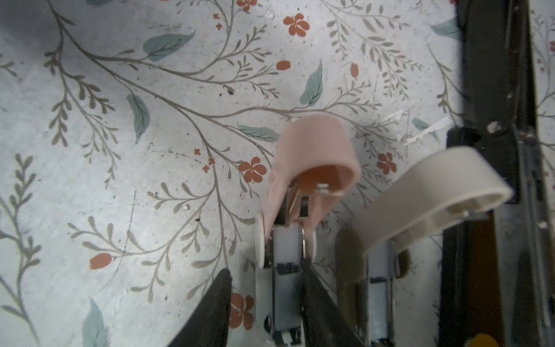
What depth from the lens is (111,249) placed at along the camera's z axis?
0.104 metres

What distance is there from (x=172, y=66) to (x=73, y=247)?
107 mm

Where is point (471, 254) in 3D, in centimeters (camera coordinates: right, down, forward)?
(12.5, 4.9, 11.9)

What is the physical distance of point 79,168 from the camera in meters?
0.106

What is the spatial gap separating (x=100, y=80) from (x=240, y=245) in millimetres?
119

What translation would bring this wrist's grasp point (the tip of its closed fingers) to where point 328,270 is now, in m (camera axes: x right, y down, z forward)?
(0.038, 0.006, 0.023)

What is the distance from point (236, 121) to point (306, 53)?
64mm

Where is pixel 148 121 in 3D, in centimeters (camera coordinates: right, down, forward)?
(-6.9, -2.6, 11.3)

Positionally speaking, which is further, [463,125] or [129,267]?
[463,125]

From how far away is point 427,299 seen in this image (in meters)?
0.123

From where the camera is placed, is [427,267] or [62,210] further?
[427,267]

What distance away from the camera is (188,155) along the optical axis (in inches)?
4.47

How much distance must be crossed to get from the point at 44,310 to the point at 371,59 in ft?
0.765

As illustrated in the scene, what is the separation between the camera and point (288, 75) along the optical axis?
0.414 ft

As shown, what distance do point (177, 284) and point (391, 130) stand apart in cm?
15.9

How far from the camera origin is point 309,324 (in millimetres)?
80

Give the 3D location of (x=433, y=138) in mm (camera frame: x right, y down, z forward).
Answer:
(115, -20, 135)

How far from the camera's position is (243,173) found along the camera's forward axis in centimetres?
11.6

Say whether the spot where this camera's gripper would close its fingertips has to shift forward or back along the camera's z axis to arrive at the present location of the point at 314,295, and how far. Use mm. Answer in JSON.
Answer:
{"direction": "back", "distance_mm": 21}

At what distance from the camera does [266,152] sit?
11.9cm

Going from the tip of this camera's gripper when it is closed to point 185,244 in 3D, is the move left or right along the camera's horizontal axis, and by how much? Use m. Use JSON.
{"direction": "left", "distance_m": 0.044}

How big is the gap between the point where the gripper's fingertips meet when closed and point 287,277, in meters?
0.015

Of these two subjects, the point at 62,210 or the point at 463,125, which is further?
the point at 463,125

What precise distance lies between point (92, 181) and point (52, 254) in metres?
0.039

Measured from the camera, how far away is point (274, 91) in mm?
124
